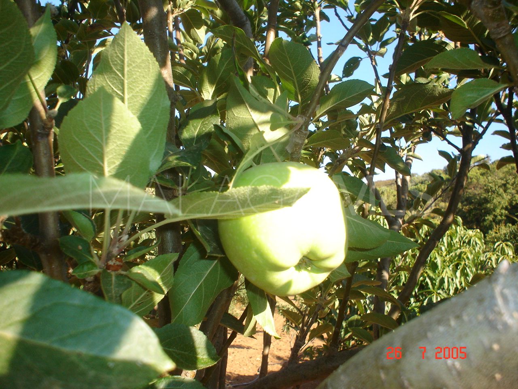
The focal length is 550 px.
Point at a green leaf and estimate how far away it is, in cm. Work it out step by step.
Location: (136, 90)
Endpoints: (116, 35), (161, 161)
Size in pixels = √((161 - 116)² + (161 - 35)²) = 134 px
True size ≈ 7.0 cm
Depth = focal length × true size / size in pixels = 550 × 7.0 / 134 = 28.7 cm
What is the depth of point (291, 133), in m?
0.380
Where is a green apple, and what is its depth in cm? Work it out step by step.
Location: (287, 231)
Endpoints: (264, 289), (313, 168)
Size in pixels = √((313 - 264)² + (289 - 168)²) = 131 px
True size ≈ 7.8 cm
Depth = focal length × true size / size in pixels = 550 × 7.8 / 131 = 32.7 cm
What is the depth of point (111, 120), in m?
0.255
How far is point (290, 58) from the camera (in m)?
0.396
